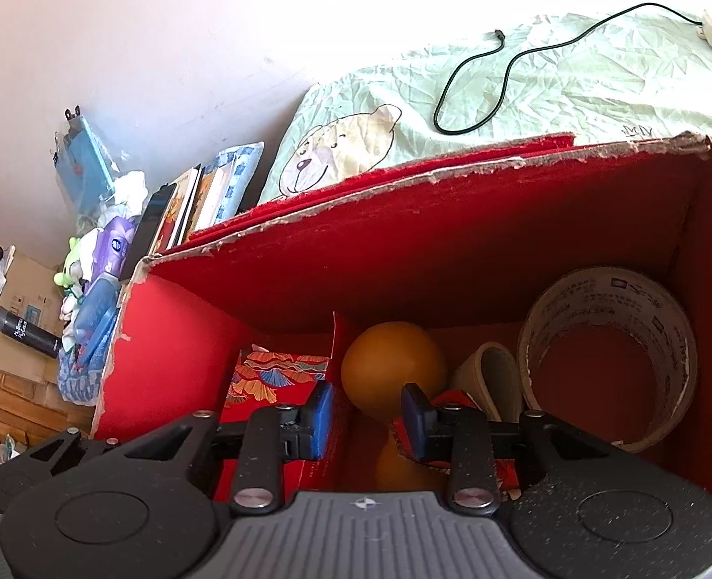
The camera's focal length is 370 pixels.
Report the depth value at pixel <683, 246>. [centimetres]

10.7 centimetres

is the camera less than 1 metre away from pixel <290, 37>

yes

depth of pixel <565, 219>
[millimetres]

120 millimetres

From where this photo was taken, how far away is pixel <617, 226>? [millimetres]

116 millimetres

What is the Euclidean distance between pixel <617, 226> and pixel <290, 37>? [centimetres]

49.9 centimetres

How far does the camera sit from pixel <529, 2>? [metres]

0.321 metres

